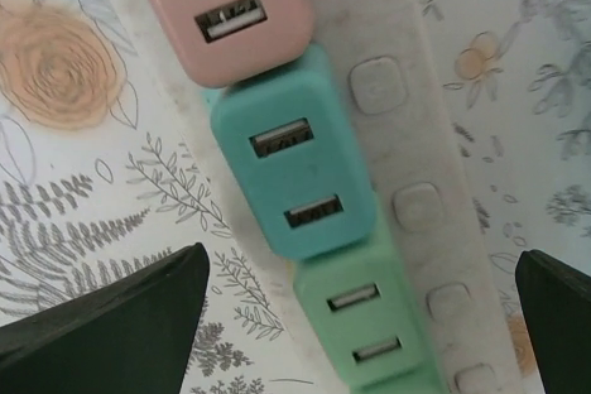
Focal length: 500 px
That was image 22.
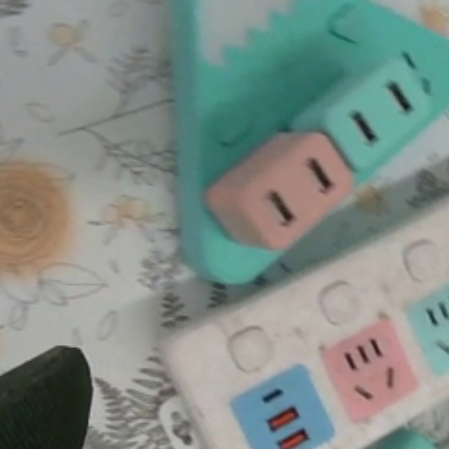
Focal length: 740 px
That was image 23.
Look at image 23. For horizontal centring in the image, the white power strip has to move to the left.
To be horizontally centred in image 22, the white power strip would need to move left.
